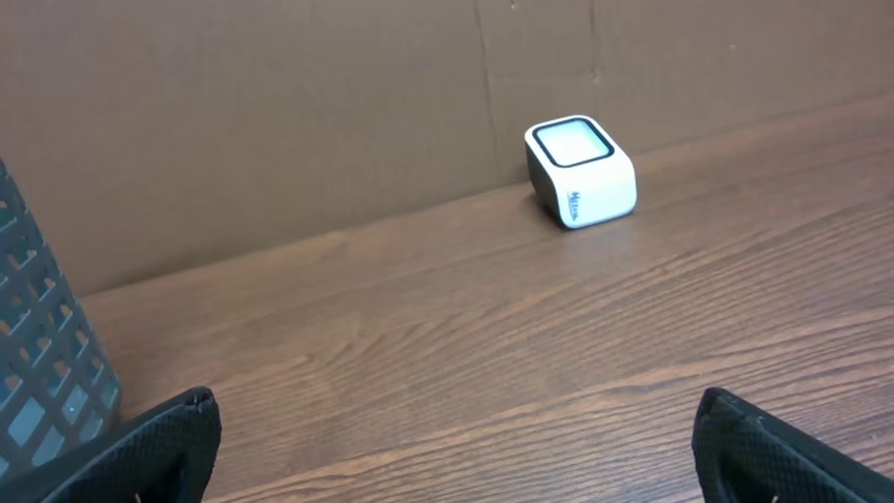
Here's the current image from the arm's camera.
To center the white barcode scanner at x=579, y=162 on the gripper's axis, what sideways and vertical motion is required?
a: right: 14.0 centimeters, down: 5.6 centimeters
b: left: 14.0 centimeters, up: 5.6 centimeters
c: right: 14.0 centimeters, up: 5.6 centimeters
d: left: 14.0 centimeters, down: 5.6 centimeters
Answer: a
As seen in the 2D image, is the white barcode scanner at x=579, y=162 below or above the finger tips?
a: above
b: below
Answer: a
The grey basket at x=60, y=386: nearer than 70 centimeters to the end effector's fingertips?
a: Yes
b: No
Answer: a
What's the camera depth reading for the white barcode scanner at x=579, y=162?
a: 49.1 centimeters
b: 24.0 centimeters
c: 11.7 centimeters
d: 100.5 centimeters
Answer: a
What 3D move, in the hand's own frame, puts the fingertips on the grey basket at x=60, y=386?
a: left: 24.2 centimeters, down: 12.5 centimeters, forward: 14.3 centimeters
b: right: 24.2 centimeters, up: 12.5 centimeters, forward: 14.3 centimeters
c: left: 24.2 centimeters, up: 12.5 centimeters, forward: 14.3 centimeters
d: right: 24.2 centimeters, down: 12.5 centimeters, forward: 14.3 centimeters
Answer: a
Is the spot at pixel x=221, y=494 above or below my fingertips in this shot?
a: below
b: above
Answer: a
